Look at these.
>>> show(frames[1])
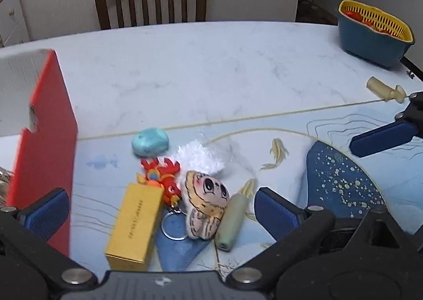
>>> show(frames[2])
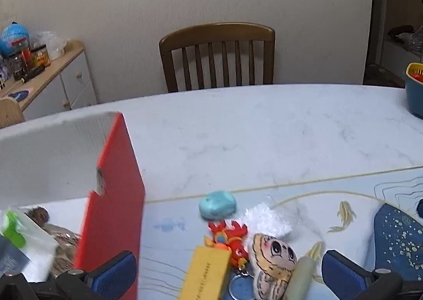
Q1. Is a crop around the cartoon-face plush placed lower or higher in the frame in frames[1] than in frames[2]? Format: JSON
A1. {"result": "higher"}

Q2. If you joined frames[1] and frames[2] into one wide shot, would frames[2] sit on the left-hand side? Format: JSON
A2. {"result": "yes"}

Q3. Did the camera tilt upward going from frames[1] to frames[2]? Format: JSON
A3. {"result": "yes"}

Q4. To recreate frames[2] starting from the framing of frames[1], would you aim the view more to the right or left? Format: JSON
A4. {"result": "left"}

